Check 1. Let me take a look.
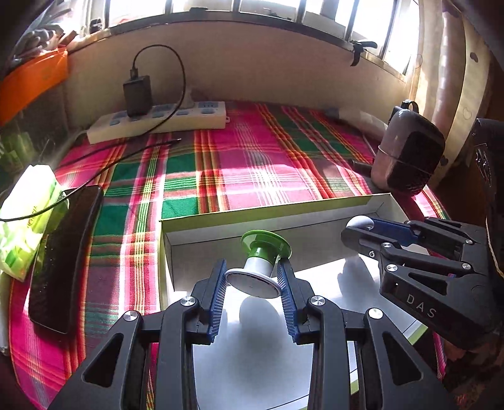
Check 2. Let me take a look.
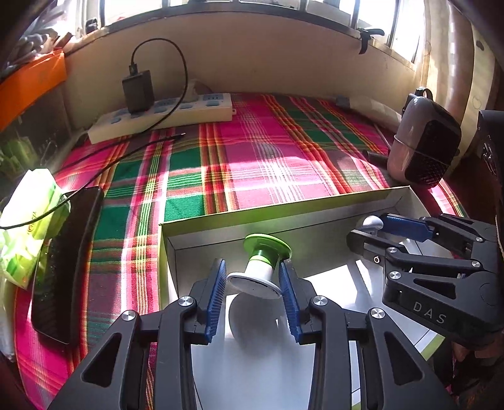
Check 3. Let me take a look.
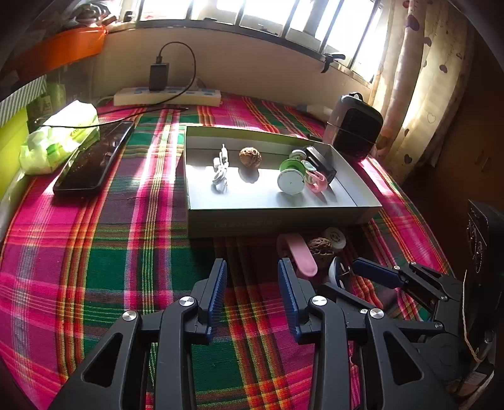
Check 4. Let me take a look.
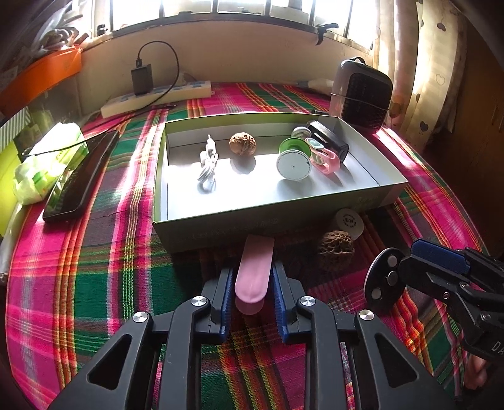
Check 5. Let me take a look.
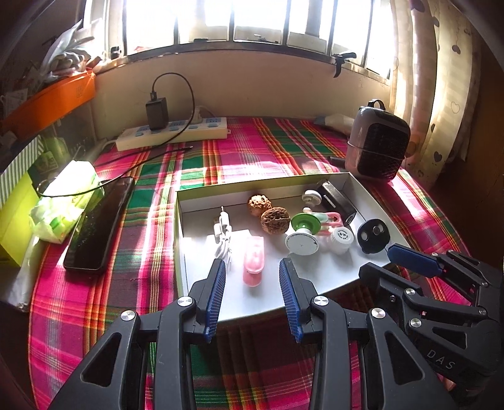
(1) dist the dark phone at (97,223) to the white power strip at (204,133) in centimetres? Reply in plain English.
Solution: About 26.7 cm, straight-line.
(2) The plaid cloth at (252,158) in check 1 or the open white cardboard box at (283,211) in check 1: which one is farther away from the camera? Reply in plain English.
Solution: It would be the plaid cloth.
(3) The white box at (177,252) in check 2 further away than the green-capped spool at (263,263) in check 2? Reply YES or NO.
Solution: YES
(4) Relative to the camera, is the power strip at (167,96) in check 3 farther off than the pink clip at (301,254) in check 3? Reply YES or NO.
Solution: YES
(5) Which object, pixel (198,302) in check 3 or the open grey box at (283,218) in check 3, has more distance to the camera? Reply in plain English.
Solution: The open grey box at (283,218) in check 3 is farther.
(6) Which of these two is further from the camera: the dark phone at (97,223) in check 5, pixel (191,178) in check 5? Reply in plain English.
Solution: pixel (191,178) in check 5
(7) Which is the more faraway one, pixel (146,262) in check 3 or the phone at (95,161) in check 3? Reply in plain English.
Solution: I think the phone at (95,161) in check 3.
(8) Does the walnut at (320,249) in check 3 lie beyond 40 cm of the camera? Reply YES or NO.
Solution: NO
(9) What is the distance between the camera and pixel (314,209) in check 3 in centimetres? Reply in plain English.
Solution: Looks like 17.4 cm.
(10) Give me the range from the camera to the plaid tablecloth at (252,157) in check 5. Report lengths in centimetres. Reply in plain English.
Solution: Somewhere near 32.5 cm.
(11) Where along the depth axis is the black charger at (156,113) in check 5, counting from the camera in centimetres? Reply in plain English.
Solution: The black charger at (156,113) in check 5 sits about 33.3 cm away.
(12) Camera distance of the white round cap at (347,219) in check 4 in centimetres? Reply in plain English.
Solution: Somewhere near 14.2 cm.
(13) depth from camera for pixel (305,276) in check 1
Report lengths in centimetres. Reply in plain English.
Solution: About 15.2 cm.
